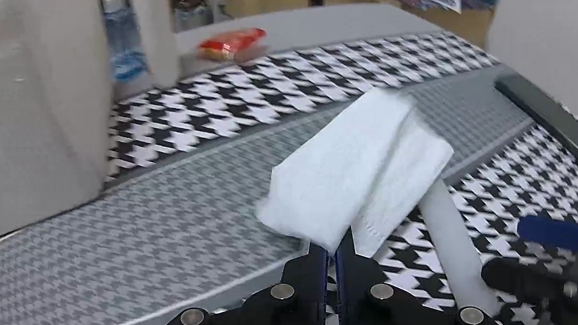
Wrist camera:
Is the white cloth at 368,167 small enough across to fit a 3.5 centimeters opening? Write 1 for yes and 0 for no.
0
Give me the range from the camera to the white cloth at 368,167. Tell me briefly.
That's 13.5 centimeters.
